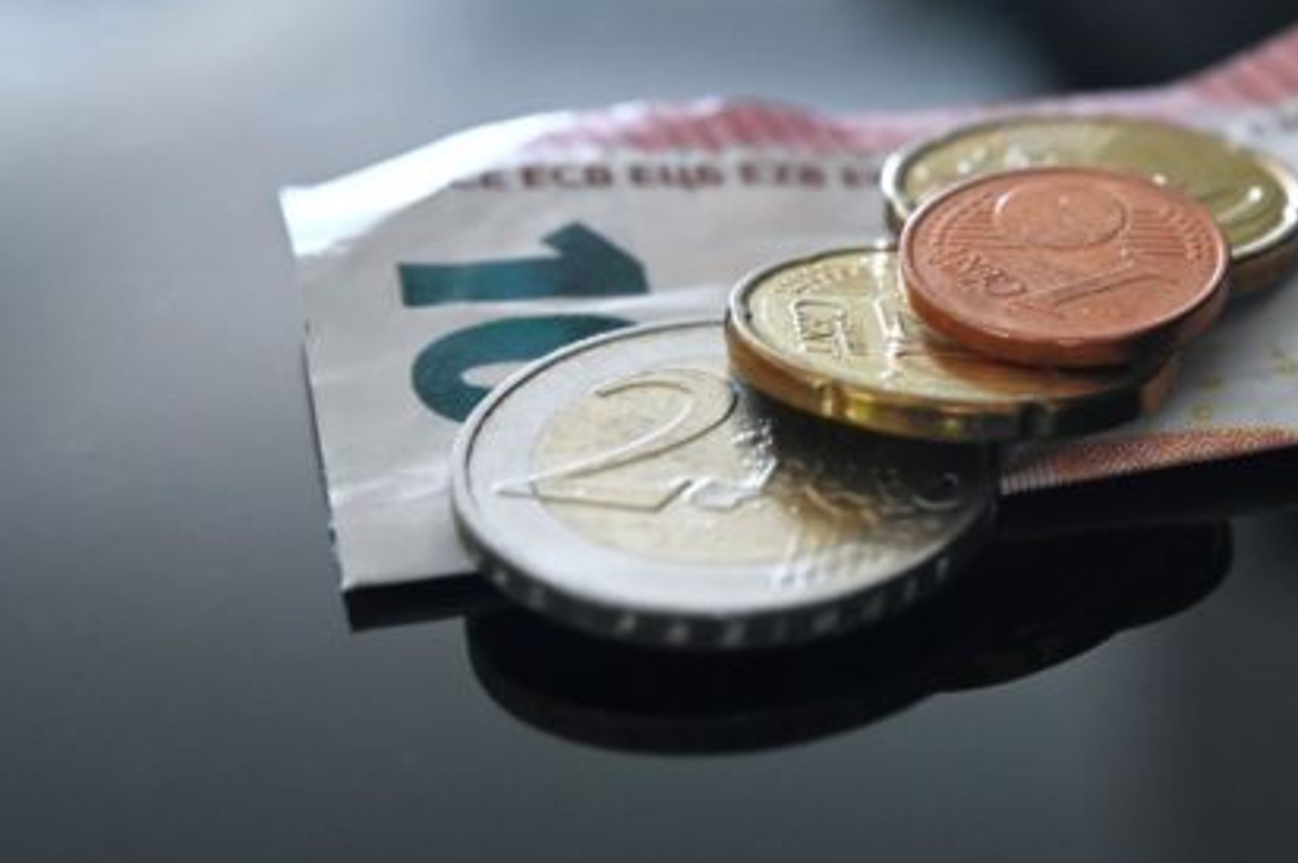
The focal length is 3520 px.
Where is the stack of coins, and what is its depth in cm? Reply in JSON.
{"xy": [871, 388], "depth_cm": 16.6}
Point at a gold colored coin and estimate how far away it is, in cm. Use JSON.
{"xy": [905, 363], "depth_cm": 17.0}
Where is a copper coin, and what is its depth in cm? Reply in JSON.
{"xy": [1063, 266], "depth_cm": 17.7}
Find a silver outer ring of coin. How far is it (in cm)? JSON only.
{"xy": [647, 581], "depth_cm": 15.8}
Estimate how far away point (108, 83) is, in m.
0.206
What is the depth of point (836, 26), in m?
0.219
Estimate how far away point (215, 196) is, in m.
0.196
